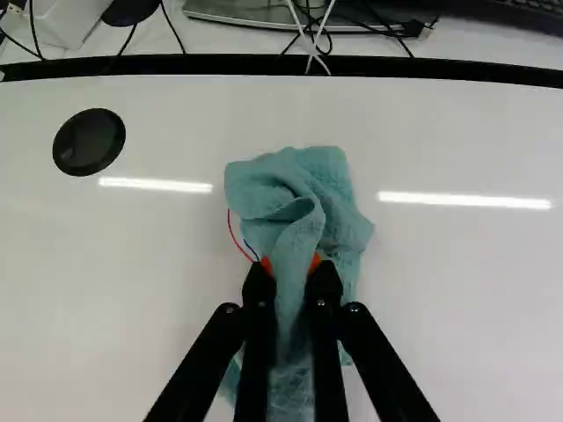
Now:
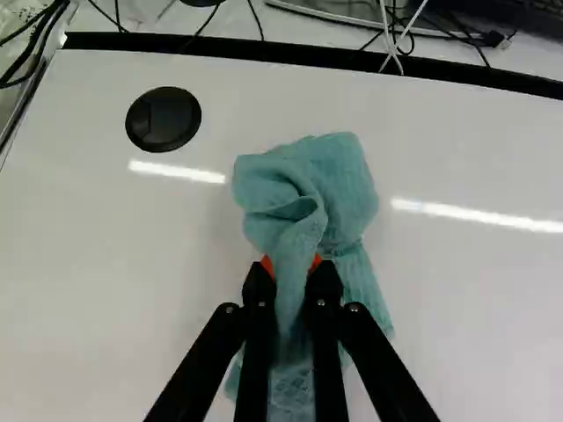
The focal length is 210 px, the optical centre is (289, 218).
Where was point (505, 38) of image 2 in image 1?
[426, 26]
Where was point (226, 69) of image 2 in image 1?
[149, 85]
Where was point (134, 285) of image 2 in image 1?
[62, 312]
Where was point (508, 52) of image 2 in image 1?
[432, 39]
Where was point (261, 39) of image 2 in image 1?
[182, 52]
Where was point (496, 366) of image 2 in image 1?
[432, 357]
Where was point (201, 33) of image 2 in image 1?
[123, 53]
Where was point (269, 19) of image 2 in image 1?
[188, 32]
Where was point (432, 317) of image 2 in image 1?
hidden
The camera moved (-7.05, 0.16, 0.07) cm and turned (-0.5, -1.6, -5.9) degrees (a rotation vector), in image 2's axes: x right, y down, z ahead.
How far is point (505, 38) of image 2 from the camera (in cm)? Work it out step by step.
In image 1: (426, 26)
Lens distortion: too large to triangulate
Estimated depth ≈ 25.6 cm
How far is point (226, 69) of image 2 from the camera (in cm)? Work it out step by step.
In image 1: (149, 85)
Lens distortion: small
Without the rotation = (149, 85) rotated by (0.5, 1.6, 5.9) degrees = (171, 71)
Disparity in x = 171 − 226 = -55 px
Pixels from centre = 171 − 289 = -118 px
Depth = (focal length × move right − pixels from centre × move ahead) ÷ disparity = (210 × (-7.05) − (-118) × 0.07) ÷ (-55) = (-1480.5 − (-8.26)) ÷ (-55) = -1472.24 ÷ (-55) = 26.8 cm
